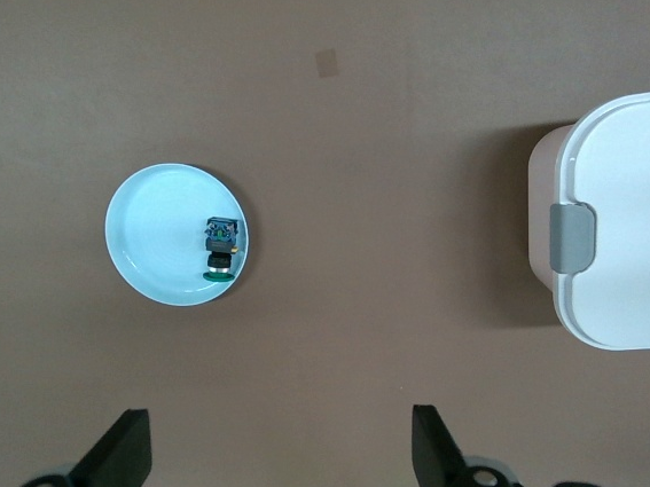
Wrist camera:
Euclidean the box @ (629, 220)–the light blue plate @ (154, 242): 20.8 inches
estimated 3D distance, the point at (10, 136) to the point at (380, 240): 19.4 inches
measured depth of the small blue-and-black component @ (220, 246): 21.5 inches
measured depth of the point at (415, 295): 23.0 inches
